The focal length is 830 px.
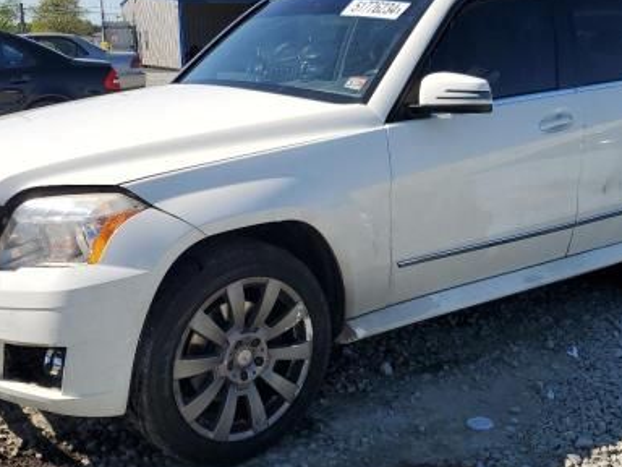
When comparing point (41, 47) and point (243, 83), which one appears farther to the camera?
point (41, 47)

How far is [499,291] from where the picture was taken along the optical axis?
3.91 m

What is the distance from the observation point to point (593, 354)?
426cm

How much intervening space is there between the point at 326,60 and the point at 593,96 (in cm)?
146

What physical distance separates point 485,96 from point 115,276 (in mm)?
1648

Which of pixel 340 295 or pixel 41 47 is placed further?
pixel 41 47

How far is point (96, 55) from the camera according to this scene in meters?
16.9

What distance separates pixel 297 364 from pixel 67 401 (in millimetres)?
898

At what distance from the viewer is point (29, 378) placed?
2848 mm

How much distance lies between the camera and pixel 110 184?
2.79 metres

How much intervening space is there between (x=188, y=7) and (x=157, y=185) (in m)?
44.2

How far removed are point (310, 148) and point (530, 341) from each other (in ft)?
6.13

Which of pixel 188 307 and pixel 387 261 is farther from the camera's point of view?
pixel 387 261

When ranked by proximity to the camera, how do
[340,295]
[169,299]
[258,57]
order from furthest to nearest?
[258,57] > [340,295] > [169,299]

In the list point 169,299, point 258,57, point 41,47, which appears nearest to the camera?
point 169,299

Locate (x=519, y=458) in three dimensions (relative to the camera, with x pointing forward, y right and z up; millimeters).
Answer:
(3264, 810, -873)

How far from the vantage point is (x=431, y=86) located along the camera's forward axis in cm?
341

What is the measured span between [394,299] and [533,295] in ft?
5.89

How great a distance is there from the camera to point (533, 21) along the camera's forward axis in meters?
4.17

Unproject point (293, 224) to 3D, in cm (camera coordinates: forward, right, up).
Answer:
(322, -7, 3)

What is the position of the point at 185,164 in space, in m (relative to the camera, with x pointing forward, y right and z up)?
(2.94, -0.44, 0.24)

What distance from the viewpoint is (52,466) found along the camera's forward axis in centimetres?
317

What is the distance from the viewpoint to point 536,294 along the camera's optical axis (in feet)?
16.7
